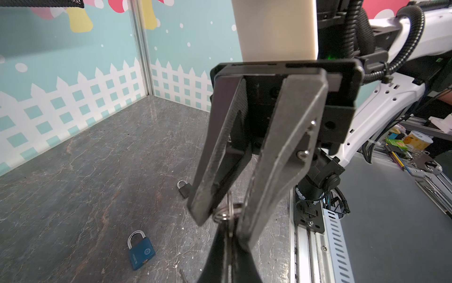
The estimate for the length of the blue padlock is 6.7 centimetres.
